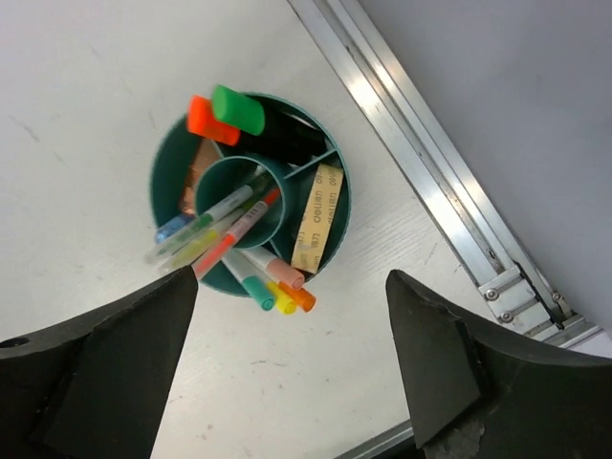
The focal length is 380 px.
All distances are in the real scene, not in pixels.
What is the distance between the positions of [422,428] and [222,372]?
1.115ft

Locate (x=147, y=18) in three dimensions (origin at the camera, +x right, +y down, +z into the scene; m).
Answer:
(-0.147, -0.201, 0.343)

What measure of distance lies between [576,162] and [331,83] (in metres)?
0.207

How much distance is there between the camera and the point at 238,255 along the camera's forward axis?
0.290m

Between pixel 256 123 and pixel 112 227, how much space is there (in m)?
0.222

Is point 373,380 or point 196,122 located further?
point 373,380

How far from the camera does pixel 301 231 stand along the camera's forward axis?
0.246m

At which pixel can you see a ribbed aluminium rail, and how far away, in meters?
(421, 163), 0.363 meters

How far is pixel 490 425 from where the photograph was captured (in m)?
0.069

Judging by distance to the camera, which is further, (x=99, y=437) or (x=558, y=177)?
(x=558, y=177)

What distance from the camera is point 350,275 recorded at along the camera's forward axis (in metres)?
0.376

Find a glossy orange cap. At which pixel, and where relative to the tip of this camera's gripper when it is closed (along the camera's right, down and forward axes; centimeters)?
(210, 120), offset (-5.7, -9.3, 10.0)

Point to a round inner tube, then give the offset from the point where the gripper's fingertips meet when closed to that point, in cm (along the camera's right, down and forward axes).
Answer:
(212, 178), offset (-5.9, -5.6, 11.1)

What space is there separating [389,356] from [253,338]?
14.4cm

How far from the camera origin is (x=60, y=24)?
0.351 m

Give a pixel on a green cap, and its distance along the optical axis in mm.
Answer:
(239, 108), 245 mm

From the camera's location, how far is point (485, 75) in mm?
242

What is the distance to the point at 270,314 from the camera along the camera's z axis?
0.392 metres

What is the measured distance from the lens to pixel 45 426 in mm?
67

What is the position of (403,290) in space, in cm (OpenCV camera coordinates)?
(3.4, 1.9, 13.0)

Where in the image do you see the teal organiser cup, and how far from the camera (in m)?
[164, 163], 0.285 m

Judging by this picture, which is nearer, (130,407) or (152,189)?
(130,407)

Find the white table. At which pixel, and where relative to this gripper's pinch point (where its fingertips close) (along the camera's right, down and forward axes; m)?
(76, 105), offset (-0.220, -0.144, 0.215)
